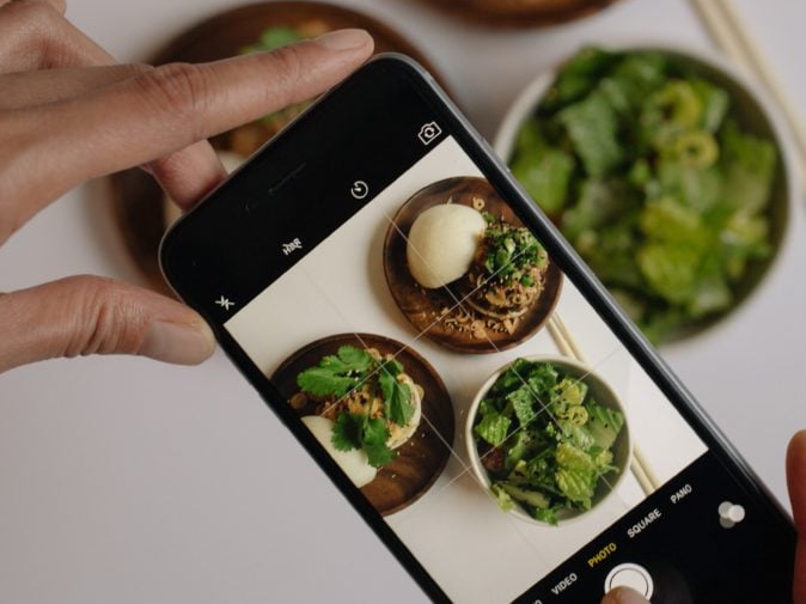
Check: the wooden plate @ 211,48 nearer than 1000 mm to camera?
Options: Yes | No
Yes
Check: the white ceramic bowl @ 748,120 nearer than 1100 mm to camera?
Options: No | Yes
Yes
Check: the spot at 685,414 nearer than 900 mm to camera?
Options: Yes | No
Yes
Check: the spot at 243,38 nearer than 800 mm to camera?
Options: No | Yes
Yes
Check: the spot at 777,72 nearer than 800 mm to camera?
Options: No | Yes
Yes
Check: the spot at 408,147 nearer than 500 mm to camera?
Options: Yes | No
Yes
